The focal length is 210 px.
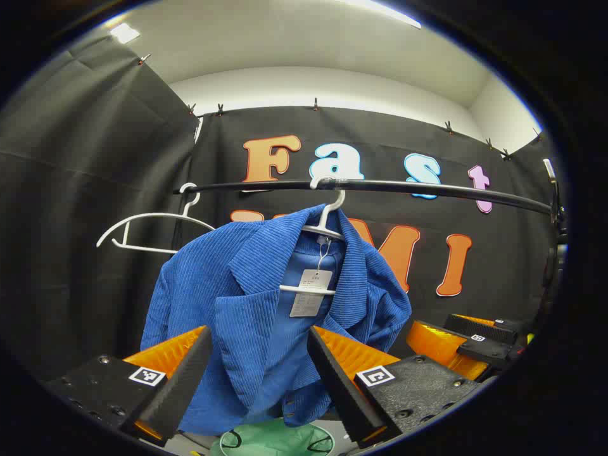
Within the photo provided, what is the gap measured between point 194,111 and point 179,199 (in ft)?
2.673

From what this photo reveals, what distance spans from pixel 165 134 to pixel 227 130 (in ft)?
1.059

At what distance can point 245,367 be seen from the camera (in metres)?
0.182

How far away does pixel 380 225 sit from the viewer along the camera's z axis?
0.751 metres

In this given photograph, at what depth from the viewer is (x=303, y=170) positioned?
79.5 cm

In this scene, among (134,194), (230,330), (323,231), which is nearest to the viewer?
(230,330)

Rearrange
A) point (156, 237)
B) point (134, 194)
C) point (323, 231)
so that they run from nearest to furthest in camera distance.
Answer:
point (323, 231) → point (134, 194) → point (156, 237)

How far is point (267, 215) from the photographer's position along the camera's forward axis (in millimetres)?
774

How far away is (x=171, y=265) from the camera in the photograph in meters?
0.204

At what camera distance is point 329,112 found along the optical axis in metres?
0.847

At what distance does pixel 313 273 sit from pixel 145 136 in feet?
2.634

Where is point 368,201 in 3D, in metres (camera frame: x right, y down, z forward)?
(0.256, -0.116, 0.766)

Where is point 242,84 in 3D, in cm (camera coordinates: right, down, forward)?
(-41.1, -132.4, 118.7)

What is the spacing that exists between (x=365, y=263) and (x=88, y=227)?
0.707 meters

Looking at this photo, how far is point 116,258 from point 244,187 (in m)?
0.550

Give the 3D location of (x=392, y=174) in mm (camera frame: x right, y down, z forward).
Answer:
(381, -250, 772)

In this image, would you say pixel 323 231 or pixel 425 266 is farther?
pixel 425 266

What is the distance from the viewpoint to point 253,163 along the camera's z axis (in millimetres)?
813

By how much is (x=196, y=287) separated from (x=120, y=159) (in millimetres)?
622

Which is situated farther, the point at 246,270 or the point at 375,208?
the point at 375,208

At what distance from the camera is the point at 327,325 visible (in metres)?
0.264

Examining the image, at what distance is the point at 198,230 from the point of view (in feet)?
2.615

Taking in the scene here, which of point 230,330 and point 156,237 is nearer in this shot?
point 230,330
